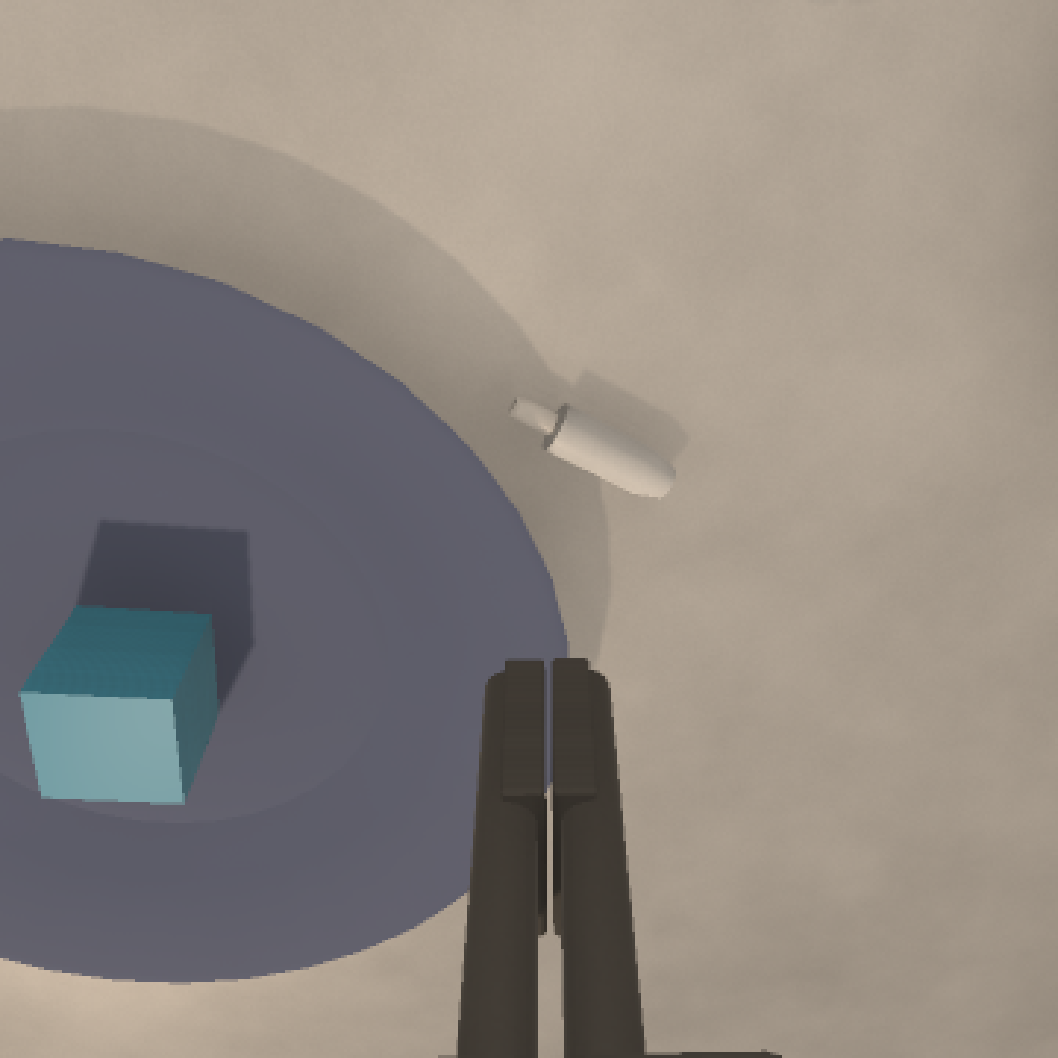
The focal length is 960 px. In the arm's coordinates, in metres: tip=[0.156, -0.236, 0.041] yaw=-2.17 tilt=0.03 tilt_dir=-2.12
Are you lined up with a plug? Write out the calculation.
Plug: pixel (598, 448)
Spot straight below the gripper: (531, 423)
Gap right in the picture ≈ 0.014 m
Gap up in the picture ≈ -0.005 m
Picture right, in the arm's axes = (cos(yaw), sin(yaw)) = (cos(-2.17), sin(-2.17)) = (-0.564, -0.826)
Picture up, in the arm's axes = (-sin(yaw), cos(yaw)) = (0.826, -0.564)
Move = gap right · picture right + gap up · picture up = 0.014 · (-0.564, -0.826) + (-0.005) · (0.826, -0.564) = (-0.012, -0.009) m
Target = tip + move = (0.156, -0.236) + (-0.012, -0.009) = (0.144, -0.245) m
Distance to move = √((-0.012)² + (-0.009)²) = 0.015 m
Lined up (within 0.02 m)? 0.015 < 0.02, so yes
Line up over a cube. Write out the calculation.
Cube: pixel (121, 706)
Spot straight below the gripper: (531, 423)
Gap right in the picture ≈ -0.095 m
Gap up in the picture ≈ -0.055 m
Picture right, in the arm's axes = (cos(yaw), sin(yaw)) = (cos(-2.17), sin(-2.17)) = (-0.564, -0.826)
Picture up, in the arm's axes = (-sin(yaw), cos(yaw)) = (0.826, -0.564)
Move = gap right · picture right + gap up · picture up = -0.095 · (-0.564, -0.826) + (-0.055) · (0.826, -0.564) = (0.008, 0.109) m
Target = tip + move = (0.156, -0.236) + (0.008, 0.109) = (0.164, -0.127) m
Distance to move = √(0.008² + 0.109²) = 0.109 m
Lined up already (within 0.02 m)? 0.109 ≥ 0.02, so no
